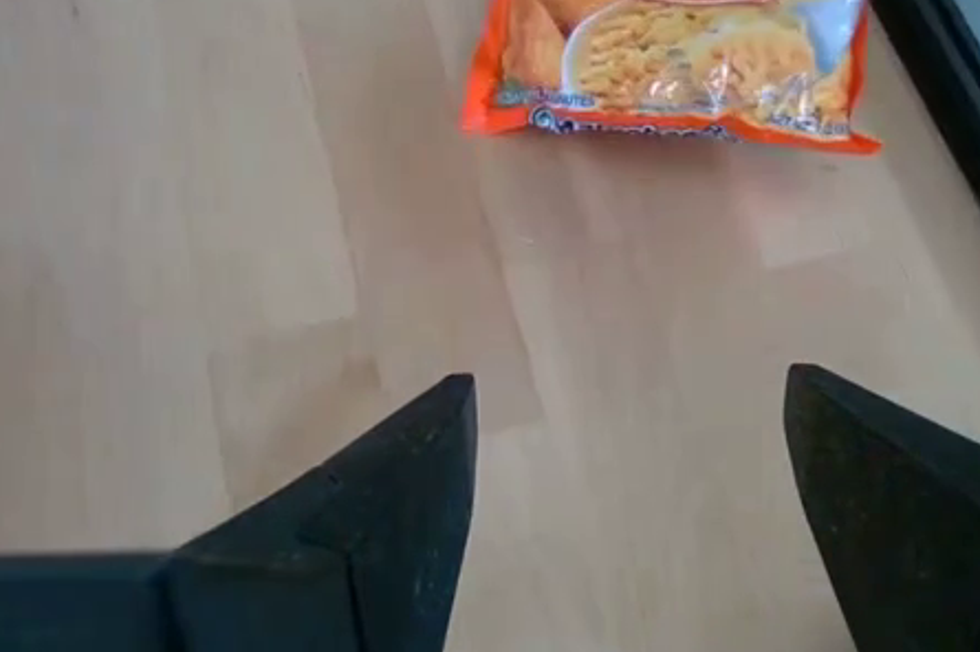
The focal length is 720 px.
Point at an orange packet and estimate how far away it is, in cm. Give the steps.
Position in the image: (672, 29)
Opposite edges: (485, 25), (866, 25)
Apparent span = 866 - 485 = 381 px
Real span ≈ 13.2 cm
Distance = focal length × real span / apparent span = 720 × 13.2 / 381 = 24.9 cm
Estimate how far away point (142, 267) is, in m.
0.221
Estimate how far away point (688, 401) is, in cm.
23.3
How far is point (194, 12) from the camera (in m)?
0.256
